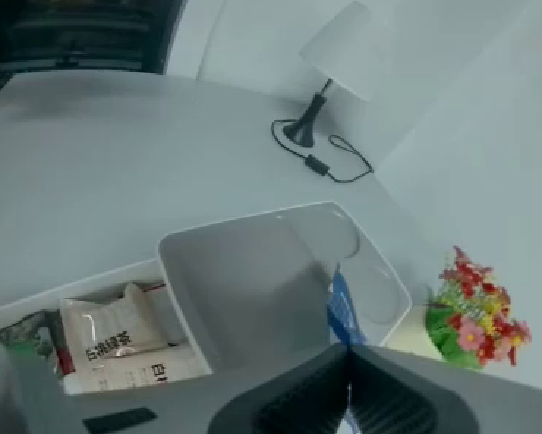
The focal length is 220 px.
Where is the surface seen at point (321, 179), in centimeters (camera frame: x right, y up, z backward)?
(11.9, 9.2, -52.3)

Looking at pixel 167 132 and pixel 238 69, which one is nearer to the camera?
pixel 167 132

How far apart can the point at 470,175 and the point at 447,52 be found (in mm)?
427

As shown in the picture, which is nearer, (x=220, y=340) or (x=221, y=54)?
(x=220, y=340)

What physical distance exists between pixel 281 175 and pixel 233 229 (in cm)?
26.5

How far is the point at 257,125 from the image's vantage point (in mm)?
575

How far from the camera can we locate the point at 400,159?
0.639 metres

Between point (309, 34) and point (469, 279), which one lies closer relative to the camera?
point (469, 279)

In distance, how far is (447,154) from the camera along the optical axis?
63.0 cm

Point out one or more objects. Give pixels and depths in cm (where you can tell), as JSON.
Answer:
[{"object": "blue packet", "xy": [340, 304]}, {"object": "tray", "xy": [240, 229], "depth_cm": 24.2}]

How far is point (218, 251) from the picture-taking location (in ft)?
0.710

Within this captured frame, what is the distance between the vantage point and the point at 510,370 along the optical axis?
0.380 m

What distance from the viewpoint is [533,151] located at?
35.9 centimetres

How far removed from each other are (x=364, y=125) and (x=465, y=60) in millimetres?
389

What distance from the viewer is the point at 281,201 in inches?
16.64

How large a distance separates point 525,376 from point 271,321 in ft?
3.354

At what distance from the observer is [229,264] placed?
211 mm

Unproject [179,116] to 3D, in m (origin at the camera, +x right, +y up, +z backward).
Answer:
(-0.207, 0.215, -0.478)
